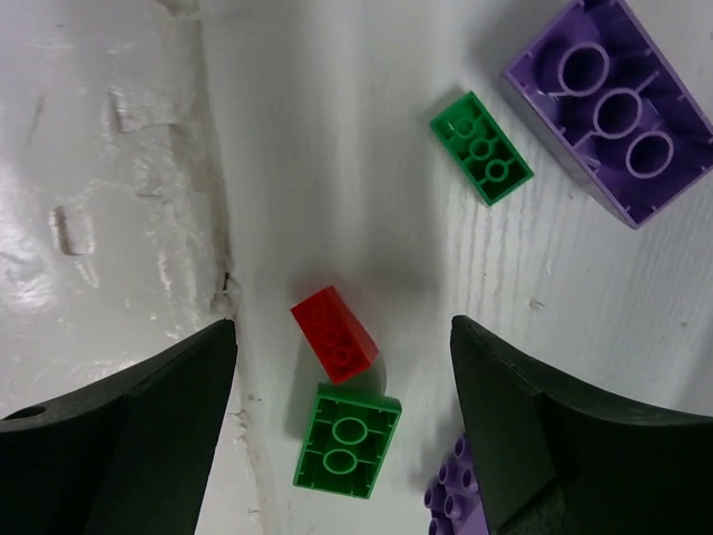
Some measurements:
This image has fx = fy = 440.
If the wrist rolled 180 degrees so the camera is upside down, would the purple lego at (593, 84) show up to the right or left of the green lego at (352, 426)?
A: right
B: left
B
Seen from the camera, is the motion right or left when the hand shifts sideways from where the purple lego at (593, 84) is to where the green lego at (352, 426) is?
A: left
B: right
A
